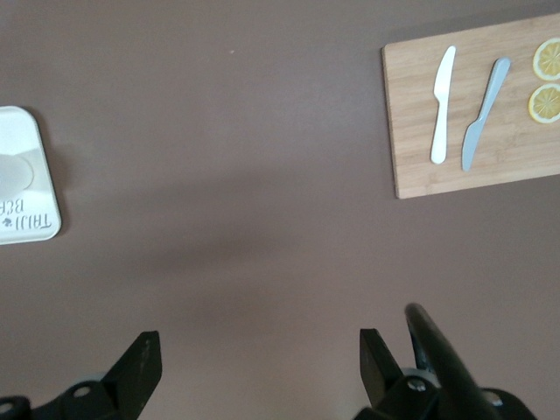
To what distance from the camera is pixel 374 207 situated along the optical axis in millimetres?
567

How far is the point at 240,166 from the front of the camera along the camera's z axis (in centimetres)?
55.5

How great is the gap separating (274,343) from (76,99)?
0.53 meters

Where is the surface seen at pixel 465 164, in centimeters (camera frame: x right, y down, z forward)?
(29.3, -7.4, 53.9)

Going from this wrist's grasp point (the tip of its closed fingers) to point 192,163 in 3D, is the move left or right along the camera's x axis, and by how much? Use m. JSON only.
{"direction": "left", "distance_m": 0.135}

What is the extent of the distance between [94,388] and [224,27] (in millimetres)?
525

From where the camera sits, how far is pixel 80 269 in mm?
595

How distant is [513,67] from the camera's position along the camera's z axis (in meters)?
0.51

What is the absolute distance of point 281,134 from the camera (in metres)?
0.54

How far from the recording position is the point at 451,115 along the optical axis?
0.52m

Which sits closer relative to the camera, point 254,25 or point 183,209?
point 254,25

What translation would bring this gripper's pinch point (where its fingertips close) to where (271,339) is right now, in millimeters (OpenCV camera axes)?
(-8, 176, 457)

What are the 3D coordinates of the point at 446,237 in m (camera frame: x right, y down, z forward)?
(0.282, 0.045, 0.577)

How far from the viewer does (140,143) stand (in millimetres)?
548

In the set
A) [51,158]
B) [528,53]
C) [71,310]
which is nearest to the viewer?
[528,53]

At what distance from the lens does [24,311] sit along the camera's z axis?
2.008ft

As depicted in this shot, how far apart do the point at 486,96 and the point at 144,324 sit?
0.69 meters

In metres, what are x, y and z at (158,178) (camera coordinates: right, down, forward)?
(-0.204, -0.054, 0.560)

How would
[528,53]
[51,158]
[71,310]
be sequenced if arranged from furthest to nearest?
[71,310] > [51,158] > [528,53]

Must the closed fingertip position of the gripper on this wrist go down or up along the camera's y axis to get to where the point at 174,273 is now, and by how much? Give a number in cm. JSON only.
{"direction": "down", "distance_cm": 4.9}

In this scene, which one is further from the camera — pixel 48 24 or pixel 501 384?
pixel 501 384

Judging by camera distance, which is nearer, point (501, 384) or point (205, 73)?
point (205, 73)

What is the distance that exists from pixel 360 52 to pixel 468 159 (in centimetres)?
24.2

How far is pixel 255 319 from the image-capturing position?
0.61m

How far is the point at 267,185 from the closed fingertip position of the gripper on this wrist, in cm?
41.0

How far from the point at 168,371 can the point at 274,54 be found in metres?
0.59

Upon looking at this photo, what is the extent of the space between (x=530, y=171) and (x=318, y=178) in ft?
1.12
